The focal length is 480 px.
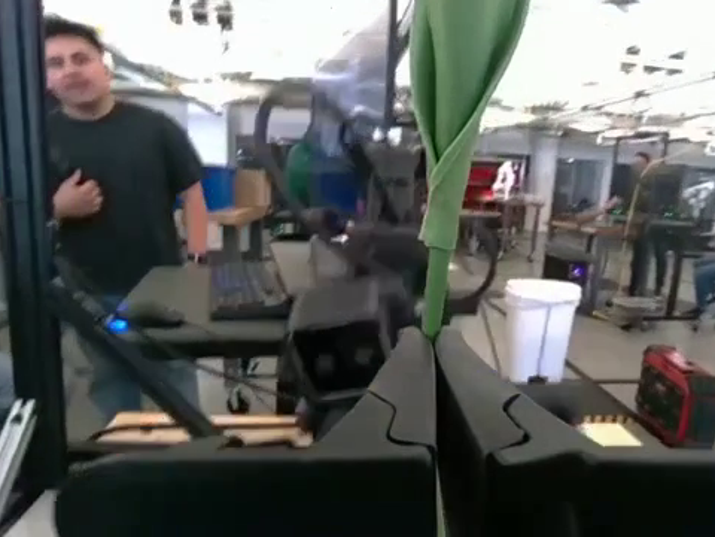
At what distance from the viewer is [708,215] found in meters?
4.117

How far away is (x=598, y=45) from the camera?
4.023 metres

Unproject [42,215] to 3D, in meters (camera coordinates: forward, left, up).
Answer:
(0.495, 0.316, 0.053)

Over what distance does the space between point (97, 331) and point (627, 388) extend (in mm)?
3327

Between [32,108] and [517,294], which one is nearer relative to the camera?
[32,108]

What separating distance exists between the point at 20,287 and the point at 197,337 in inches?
17.20

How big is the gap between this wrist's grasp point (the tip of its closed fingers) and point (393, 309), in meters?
0.119

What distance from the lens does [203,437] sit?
54.9cm

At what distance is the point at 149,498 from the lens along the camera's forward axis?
0.035 meters

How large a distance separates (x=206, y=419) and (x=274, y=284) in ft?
2.090

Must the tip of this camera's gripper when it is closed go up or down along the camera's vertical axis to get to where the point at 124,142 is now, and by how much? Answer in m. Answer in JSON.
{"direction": "up", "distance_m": 0.359}

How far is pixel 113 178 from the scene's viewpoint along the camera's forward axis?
4.292ft

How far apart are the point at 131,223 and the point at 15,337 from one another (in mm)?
892

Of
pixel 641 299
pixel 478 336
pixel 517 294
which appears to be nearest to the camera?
pixel 517 294

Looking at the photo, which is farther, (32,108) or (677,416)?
(677,416)

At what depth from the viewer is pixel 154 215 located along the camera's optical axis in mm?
1374

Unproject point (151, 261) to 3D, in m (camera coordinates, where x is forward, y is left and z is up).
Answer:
(1.389, 0.585, 0.019)

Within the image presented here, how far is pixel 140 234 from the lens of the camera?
1.360 m

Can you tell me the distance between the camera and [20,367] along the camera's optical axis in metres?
0.519

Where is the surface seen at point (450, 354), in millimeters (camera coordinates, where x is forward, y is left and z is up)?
(88, -17, -16)

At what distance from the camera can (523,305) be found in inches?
120.03

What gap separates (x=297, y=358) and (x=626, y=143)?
4.954m

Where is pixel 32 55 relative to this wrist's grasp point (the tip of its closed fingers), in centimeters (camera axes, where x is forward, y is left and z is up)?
(36.4, 32.8, 22.3)

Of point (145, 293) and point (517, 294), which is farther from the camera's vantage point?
point (517, 294)

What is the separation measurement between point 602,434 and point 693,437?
7.098 feet

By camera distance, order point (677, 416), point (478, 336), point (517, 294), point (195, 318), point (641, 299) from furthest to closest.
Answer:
point (641, 299)
point (478, 336)
point (517, 294)
point (677, 416)
point (195, 318)

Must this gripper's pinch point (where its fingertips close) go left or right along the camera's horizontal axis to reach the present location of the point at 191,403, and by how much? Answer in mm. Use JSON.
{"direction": "left", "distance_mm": 204}
